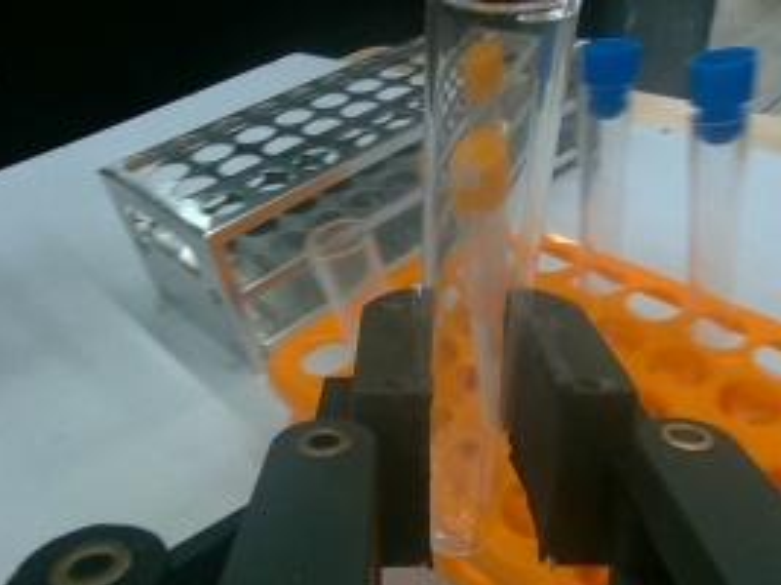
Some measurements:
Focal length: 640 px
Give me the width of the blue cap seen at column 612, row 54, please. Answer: 15 mm
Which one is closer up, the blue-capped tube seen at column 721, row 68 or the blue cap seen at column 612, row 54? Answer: The blue-capped tube
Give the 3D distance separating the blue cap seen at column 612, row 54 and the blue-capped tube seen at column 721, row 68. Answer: 36 mm
